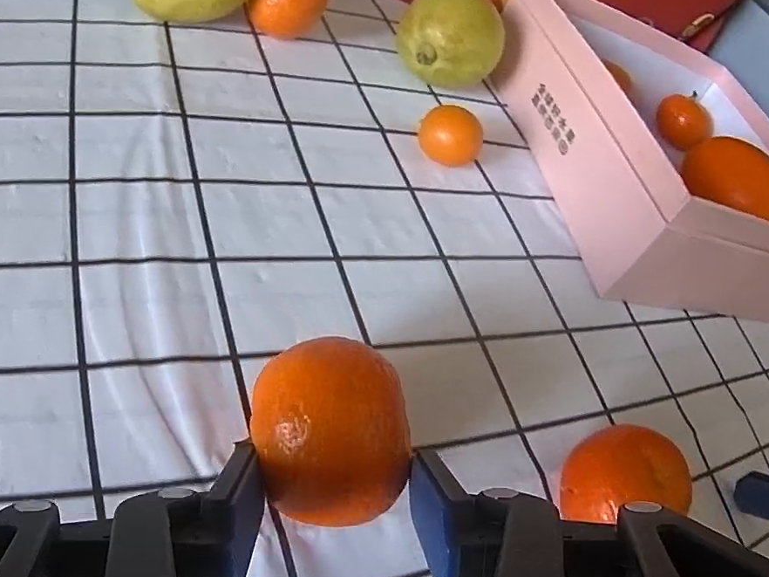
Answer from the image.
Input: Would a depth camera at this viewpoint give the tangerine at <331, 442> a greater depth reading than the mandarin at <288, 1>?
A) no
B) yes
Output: A) no
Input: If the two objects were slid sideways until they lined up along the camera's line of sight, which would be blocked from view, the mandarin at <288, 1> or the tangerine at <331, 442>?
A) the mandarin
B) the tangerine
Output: A) the mandarin
